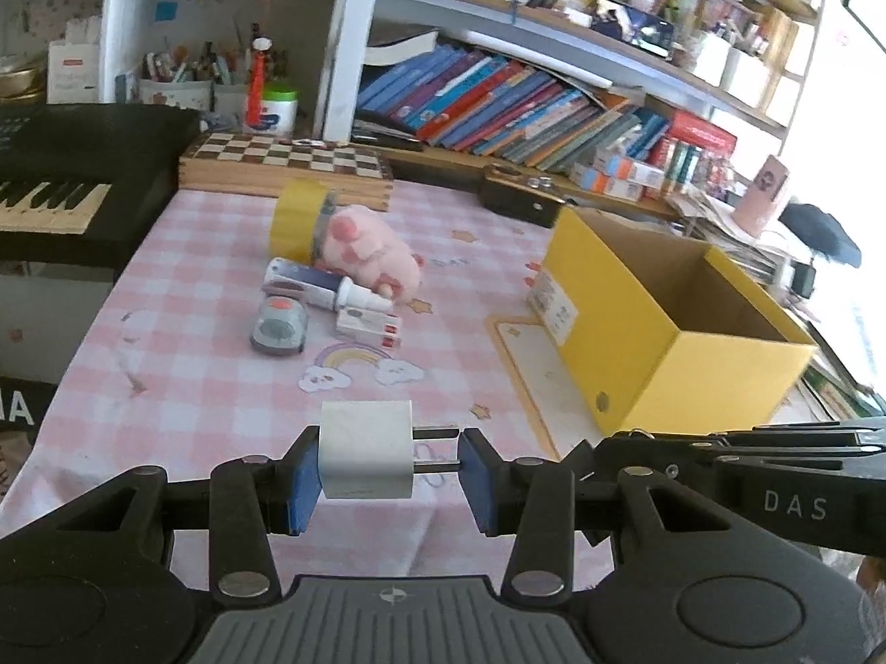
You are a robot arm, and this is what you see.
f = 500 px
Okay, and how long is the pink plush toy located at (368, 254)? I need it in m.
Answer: About 0.10 meters, I think.
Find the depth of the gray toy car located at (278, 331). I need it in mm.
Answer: I'd say 378 millimeters.
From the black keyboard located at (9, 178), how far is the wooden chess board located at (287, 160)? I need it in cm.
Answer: Around 40 centimeters.
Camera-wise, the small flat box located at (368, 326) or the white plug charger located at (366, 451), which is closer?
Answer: The white plug charger, it seems.
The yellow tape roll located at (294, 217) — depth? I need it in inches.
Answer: Depth: 18 inches.
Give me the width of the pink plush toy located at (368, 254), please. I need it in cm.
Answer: Just about 6 centimeters.
